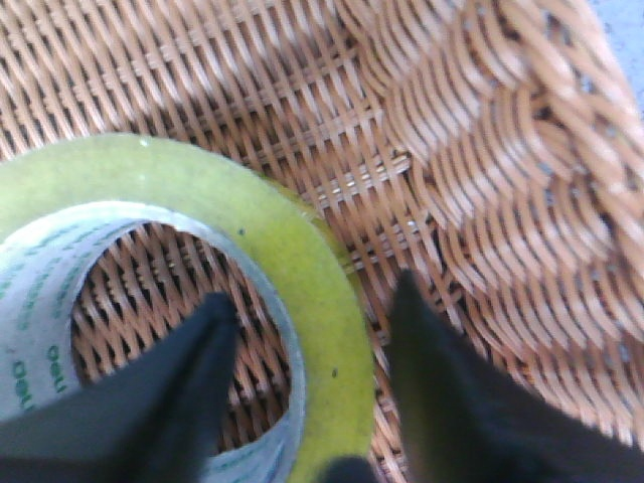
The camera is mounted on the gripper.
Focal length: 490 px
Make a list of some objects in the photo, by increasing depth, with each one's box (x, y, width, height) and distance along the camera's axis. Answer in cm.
- yellow tape roll: [0, 135, 373, 348], 11.2 cm
- brown wicker basket: [0, 0, 644, 482], 12.4 cm

